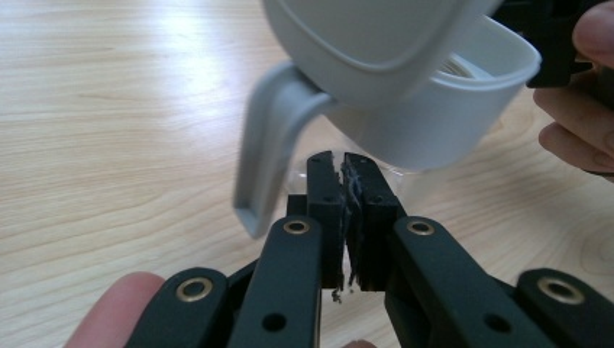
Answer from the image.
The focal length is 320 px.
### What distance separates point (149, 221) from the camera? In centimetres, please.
The depth is 15.4 centimetres.

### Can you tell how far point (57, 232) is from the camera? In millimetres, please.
It's roughly 141 millimetres from the lens.

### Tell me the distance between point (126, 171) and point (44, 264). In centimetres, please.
~5.7 centimetres

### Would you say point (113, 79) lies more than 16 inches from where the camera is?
no

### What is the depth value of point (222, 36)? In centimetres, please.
Close to 28.6 centimetres.

